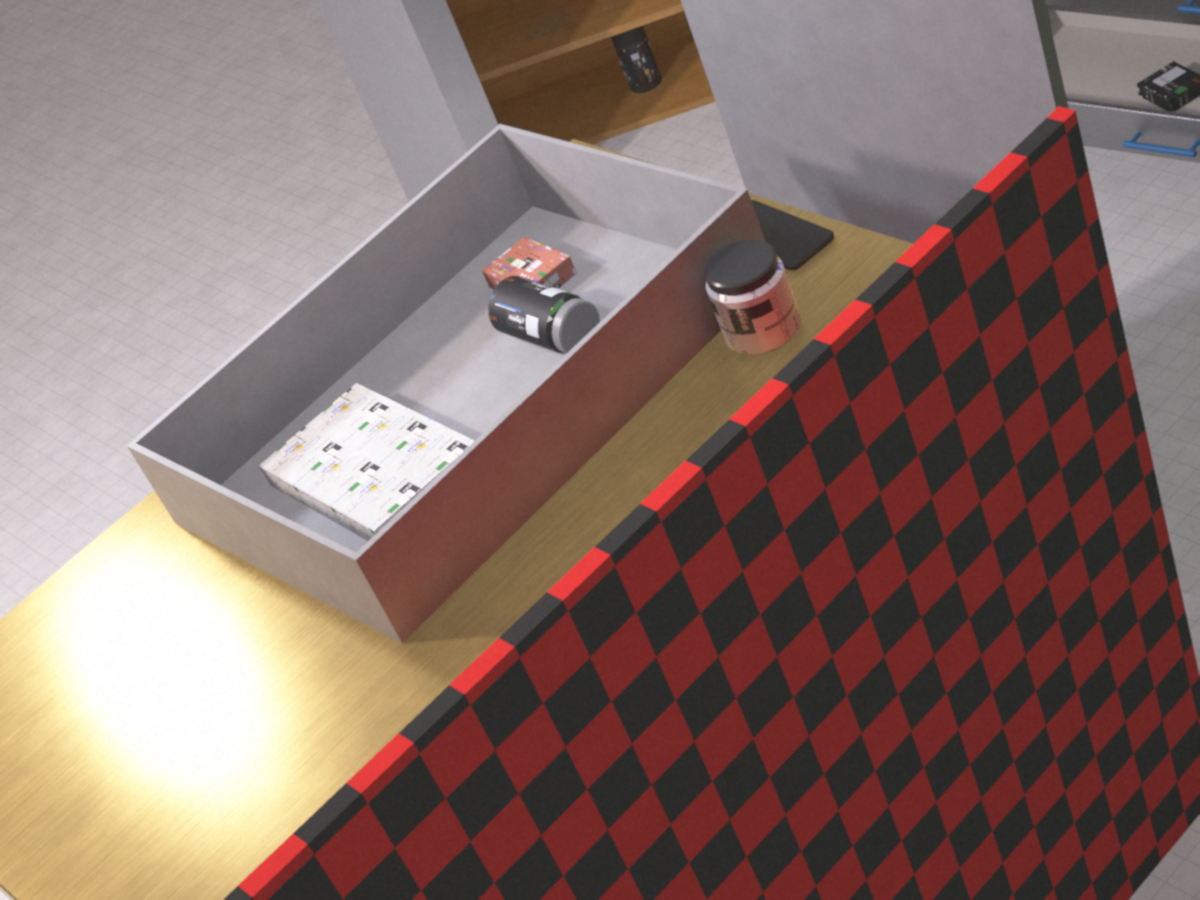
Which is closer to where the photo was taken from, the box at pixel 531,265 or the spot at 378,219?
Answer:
box at pixel 531,265
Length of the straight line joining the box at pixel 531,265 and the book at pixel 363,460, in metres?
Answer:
0.33
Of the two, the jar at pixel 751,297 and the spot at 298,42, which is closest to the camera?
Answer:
jar at pixel 751,297
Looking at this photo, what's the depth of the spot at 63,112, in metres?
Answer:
5.10
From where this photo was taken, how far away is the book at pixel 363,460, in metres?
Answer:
2.33
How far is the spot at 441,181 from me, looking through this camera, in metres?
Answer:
2.54
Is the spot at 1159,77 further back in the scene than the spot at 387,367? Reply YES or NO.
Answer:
YES
